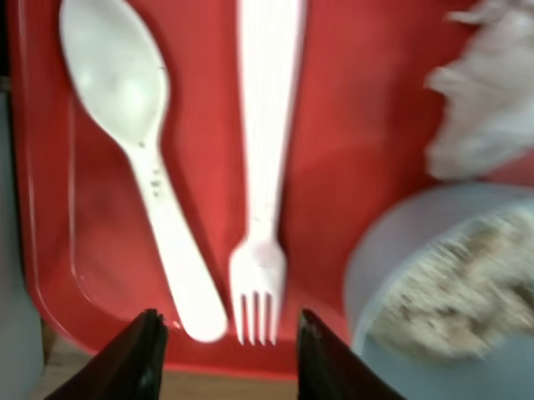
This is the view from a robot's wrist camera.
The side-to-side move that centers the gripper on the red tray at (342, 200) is 5.1 cm right.
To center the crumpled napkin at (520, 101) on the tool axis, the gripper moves 10.2 cm right and 4.9 cm up.
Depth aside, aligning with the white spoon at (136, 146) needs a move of 3.8 cm left and 2.8 cm up.
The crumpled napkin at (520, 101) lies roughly 12.6 cm from the fingertips.
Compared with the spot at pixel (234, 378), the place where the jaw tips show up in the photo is higher.
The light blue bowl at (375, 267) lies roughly 7.8 cm from the fingertips.
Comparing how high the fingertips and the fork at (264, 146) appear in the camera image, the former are lower.
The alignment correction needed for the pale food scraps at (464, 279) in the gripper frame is 10.3 cm right and 2.8 cm down.
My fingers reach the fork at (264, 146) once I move 1.4 cm right, 2.7 cm up and 7.3 cm forward.
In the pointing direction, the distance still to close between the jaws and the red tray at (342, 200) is 7.6 cm.
